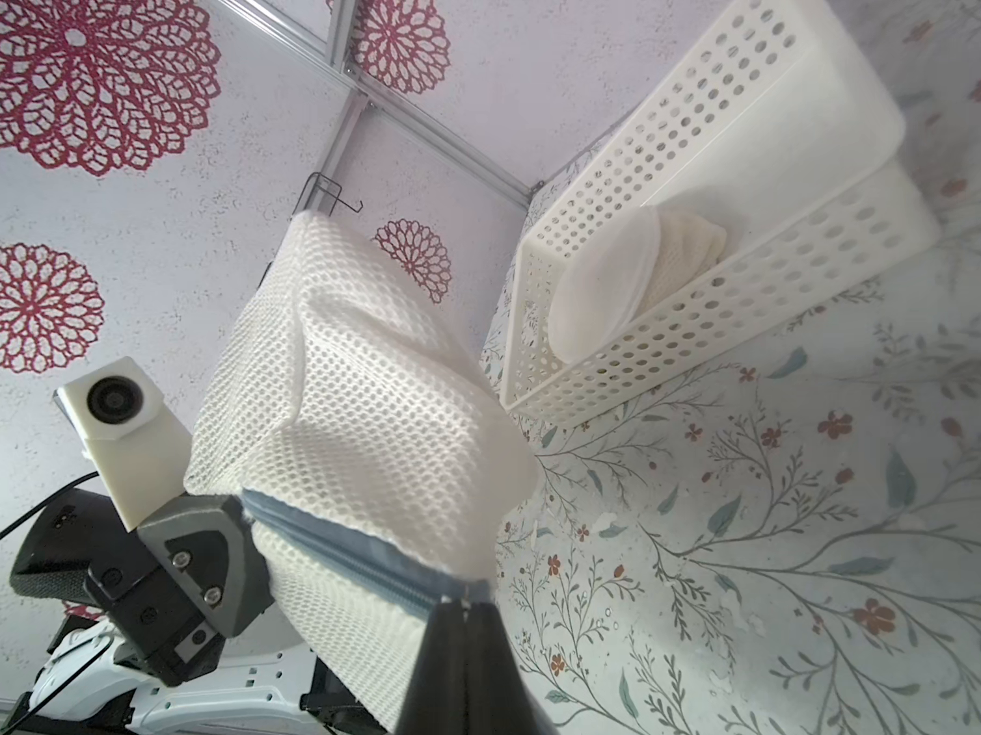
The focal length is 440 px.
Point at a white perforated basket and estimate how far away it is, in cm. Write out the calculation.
Location: (762, 139)
Opposite edges: (513, 287), (889, 95)
Size in the image = √((889 − 513)² + (287 − 95)²) = 422 px
Real size ≈ 36.6 cm
Distance from the camera = focal length × real size ÷ size in the image = 440 × 36.6 ÷ 422 = 38.2 cm
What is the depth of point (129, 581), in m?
0.197
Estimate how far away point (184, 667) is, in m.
0.204
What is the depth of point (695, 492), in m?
0.323
